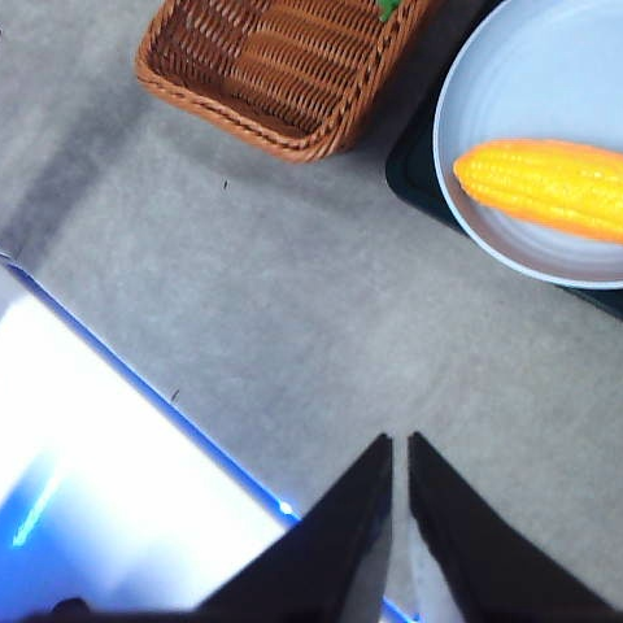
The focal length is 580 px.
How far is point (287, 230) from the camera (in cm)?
41.1
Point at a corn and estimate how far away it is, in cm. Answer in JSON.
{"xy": [587, 191], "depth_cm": 29.6}
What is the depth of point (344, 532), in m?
0.080
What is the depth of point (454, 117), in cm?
36.0
